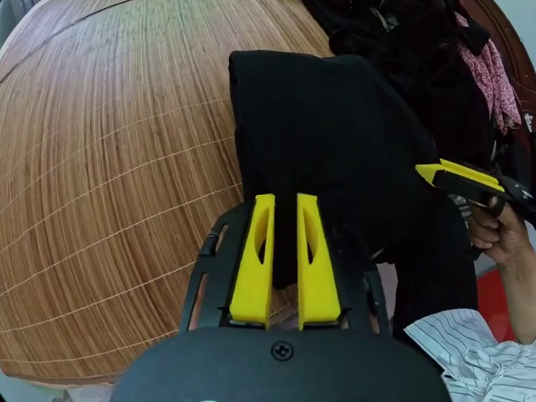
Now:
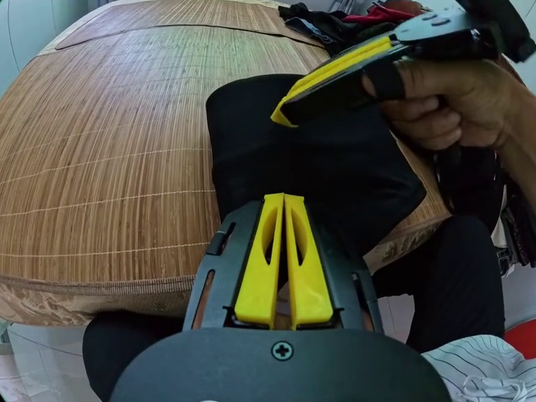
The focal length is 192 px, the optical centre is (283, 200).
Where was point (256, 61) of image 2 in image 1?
[212, 32]
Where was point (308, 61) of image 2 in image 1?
[279, 16]
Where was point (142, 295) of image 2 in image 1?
hidden
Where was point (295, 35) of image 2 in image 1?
out of view
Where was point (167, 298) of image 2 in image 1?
hidden
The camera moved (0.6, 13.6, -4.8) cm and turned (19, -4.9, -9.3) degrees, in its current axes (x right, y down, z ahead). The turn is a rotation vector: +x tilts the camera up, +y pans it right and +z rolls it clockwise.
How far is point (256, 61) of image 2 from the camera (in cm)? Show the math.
Same point in image 1: (212, 32)
Lens distortion: too large to triangulate
Depth ≈ 44.7 cm
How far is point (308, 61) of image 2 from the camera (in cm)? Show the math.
Same point in image 1: (279, 16)
Lens distortion: too large to triangulate
Depth ≈ 54.4 cm
